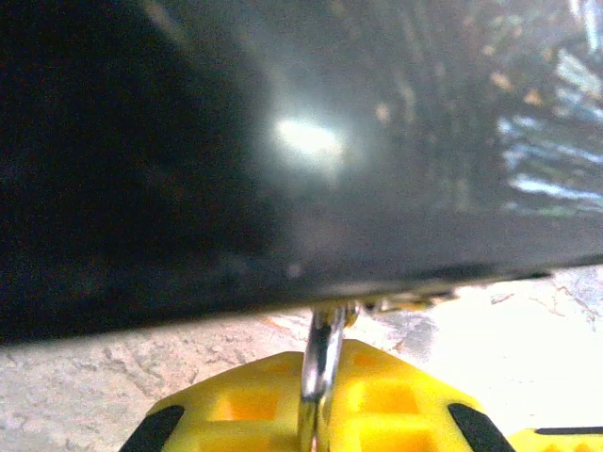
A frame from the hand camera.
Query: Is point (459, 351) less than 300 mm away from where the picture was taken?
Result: yes
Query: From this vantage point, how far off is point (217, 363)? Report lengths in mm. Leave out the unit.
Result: 106
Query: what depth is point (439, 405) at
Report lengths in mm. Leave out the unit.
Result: 61
